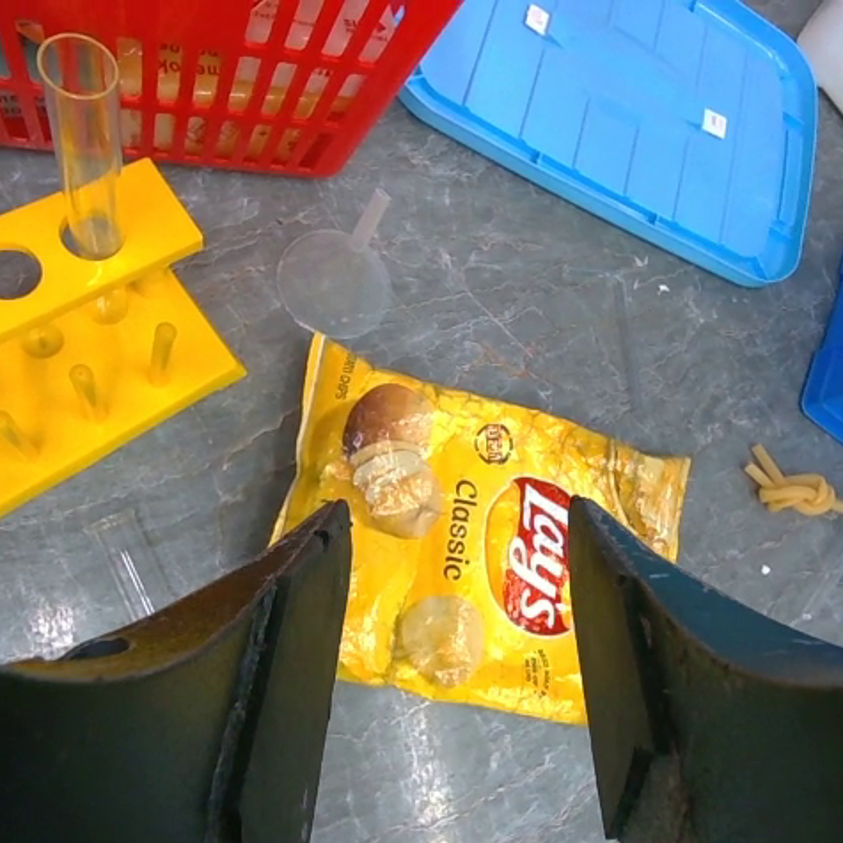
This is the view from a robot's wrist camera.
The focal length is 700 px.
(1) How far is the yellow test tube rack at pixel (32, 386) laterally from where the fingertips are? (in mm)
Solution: 191 millimeters left.
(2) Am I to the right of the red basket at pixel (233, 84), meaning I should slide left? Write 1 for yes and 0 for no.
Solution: 1
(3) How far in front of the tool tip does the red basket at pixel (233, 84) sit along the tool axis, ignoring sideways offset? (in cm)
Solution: Roughly 22.4 centimeters.
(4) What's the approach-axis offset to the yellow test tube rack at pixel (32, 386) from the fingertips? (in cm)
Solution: The yellow test tube rack at pixel (32, 386): 13.3 centimeters.
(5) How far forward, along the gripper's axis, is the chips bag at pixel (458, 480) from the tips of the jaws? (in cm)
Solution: Approximately 13.9 centimeters.
